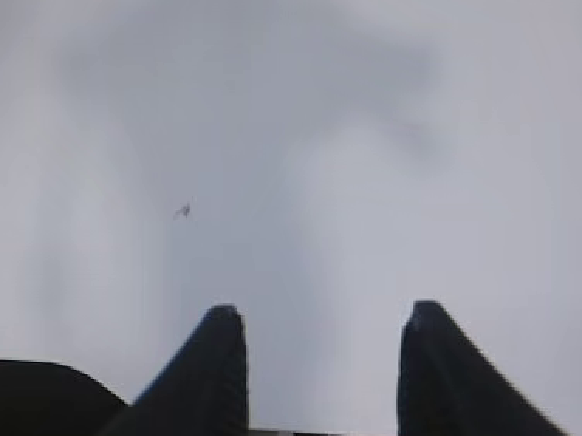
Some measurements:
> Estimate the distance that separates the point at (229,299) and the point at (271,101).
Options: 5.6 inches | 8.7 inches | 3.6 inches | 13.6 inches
3.6 inches
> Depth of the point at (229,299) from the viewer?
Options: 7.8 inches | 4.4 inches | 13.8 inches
13.8 inches
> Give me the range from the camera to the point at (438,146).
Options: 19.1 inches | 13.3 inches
13.3 inches
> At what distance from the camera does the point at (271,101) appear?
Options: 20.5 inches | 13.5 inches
13.5 inches
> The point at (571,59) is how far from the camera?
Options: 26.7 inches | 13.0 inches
13.0 inches
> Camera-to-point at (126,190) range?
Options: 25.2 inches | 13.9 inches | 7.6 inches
13.9 inches
